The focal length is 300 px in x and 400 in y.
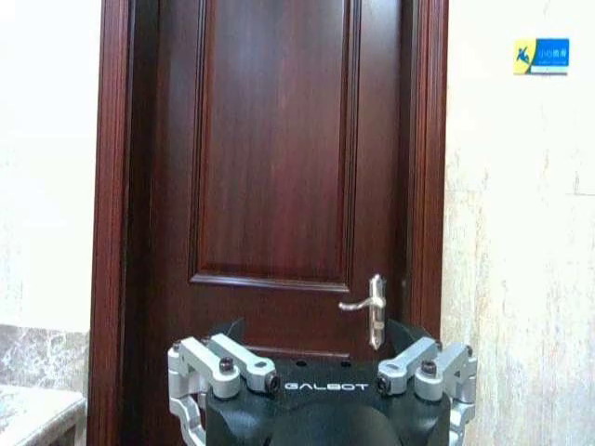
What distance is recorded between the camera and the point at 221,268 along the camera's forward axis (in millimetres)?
811

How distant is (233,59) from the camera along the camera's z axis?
2.685ft

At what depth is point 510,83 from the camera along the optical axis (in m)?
0.695

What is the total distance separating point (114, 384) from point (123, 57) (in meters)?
0.583

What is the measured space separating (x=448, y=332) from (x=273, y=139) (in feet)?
1.829

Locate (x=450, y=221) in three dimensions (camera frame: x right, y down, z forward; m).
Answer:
(0.339, -0.011, 0.696)

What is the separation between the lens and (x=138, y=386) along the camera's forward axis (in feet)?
2.557

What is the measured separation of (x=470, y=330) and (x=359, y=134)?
1.459 feet

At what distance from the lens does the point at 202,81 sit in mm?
818

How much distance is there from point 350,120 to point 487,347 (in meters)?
0.526

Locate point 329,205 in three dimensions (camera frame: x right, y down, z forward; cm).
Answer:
(7.0, -4.4, 80.2)

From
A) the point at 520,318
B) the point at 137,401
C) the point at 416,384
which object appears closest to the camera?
the point at 416,384

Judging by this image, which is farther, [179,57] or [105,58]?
[179,57]

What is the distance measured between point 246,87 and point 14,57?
580mm

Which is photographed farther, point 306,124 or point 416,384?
point 306,124

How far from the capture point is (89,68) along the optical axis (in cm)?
74.9

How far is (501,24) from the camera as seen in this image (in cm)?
69.9

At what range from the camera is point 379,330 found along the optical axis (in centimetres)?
77.8

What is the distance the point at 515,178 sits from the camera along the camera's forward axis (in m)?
0.690

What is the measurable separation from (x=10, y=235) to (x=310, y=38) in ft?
2.768

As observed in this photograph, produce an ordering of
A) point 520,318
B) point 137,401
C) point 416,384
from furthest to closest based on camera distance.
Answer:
point 137,401, point 520,318, point 416,384

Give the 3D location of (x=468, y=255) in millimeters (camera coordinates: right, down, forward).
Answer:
(378, 46, 692)

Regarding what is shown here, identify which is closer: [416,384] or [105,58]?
[416,384]
